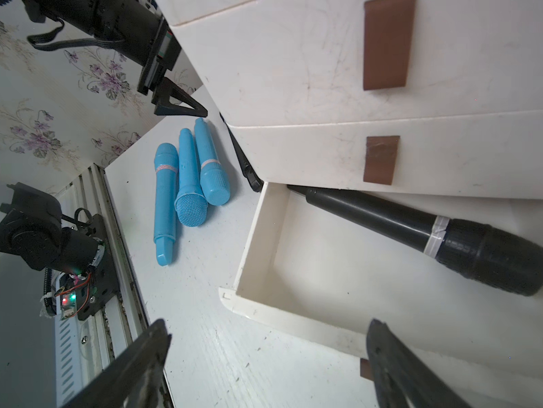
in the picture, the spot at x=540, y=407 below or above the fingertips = below
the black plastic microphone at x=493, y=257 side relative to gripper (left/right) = right
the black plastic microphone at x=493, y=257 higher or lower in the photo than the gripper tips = higher
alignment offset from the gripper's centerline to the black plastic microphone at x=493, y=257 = 17.3 centimeters to the right; 2.4 centimeters down
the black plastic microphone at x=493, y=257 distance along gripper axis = 7.6 centimeters
